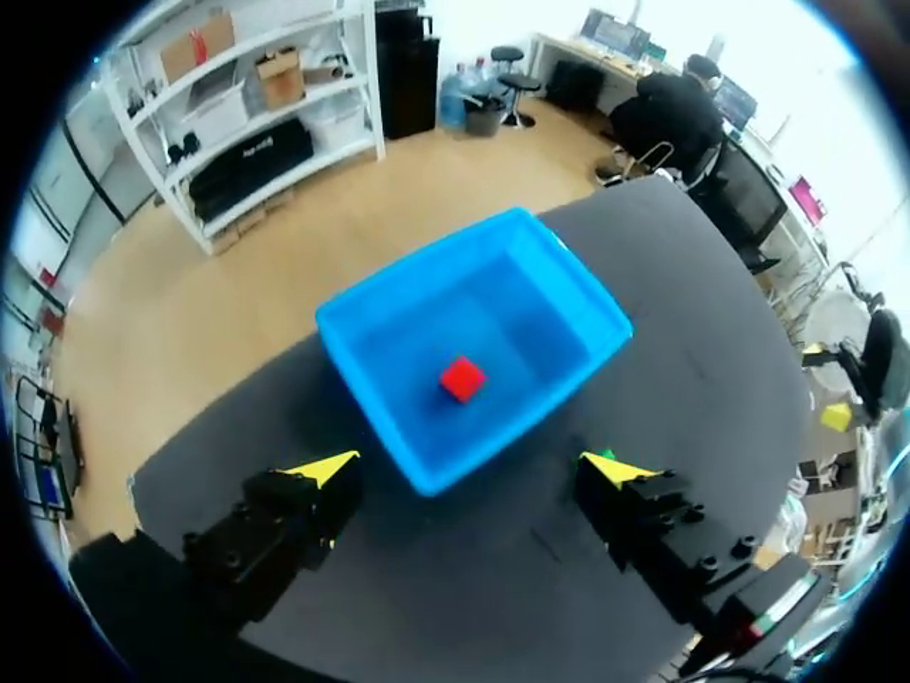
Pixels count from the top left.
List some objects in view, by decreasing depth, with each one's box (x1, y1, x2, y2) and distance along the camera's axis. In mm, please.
1. blue water bottle: [439, 64, 466, 128], 1480 mm
2. black trash bin: [465, 95, 506, 138], 1391 mm
3. white metal shelf: [202, 129, 374, 239], 1176 mm
4. white plastic box: [300, 95, 365, 152], 1061 mm
5. blue plastic bin: [316, 209, 633, 497], 318 mm
6. red cube: [441, 356, 486, 404], 249 mm

